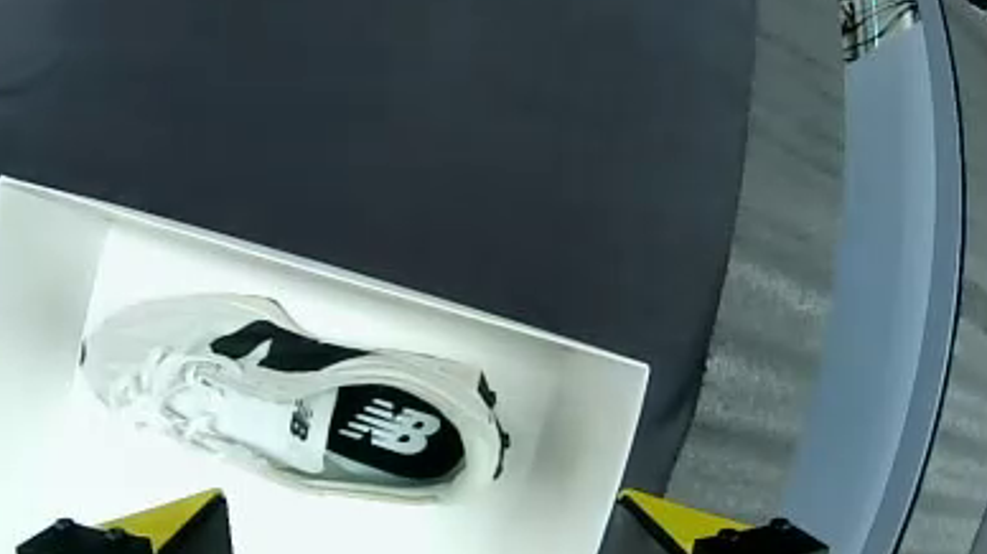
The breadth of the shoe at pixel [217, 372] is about 8 cm.
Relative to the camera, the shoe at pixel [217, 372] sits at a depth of 29 cm.
